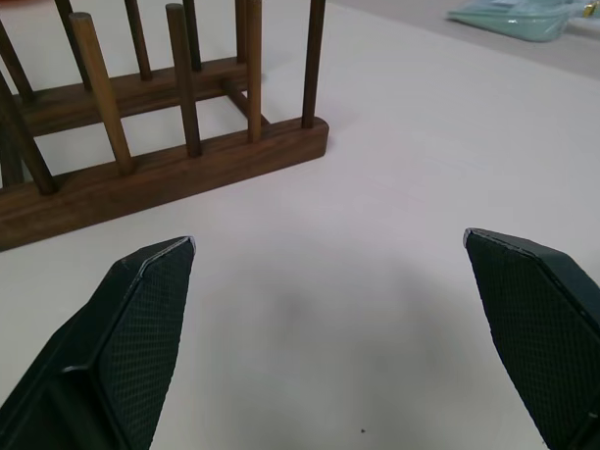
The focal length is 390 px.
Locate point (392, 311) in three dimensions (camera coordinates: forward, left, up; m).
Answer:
(0.168, -0.040, -0.037)

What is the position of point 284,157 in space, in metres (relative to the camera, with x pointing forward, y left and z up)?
(0.245, 0.010, 0.043)

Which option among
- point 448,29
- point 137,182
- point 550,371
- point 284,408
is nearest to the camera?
point 550,371

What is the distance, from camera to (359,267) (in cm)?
18.7

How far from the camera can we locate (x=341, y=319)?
0.168m

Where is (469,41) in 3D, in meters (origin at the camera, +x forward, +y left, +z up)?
(0.425, -0.187, 0.203)

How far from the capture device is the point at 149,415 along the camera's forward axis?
0.235 feet

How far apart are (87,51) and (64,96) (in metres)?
0.129

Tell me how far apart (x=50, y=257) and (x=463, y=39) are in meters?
0.449

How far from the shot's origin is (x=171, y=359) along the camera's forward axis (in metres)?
0.084

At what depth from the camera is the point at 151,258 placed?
0.258 feet

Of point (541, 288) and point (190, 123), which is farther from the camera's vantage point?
point (190, 123)

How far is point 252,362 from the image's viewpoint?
0.498 ft

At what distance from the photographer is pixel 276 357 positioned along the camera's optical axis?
0.507 feet

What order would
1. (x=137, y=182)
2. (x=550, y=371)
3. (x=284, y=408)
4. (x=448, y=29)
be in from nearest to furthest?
(x=550, y=371), (x=284, y=408), (x=137, y=182), (x=448, y=29)

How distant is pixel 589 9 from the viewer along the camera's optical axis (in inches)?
17.33

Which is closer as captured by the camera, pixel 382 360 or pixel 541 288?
pixel 541 288

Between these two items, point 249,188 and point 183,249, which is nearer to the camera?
point 183,249

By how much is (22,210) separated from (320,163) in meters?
0.168

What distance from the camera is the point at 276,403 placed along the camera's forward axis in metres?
0.142

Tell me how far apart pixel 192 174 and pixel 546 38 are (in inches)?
18.01

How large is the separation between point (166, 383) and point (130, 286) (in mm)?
25

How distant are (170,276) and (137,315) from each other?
17mm
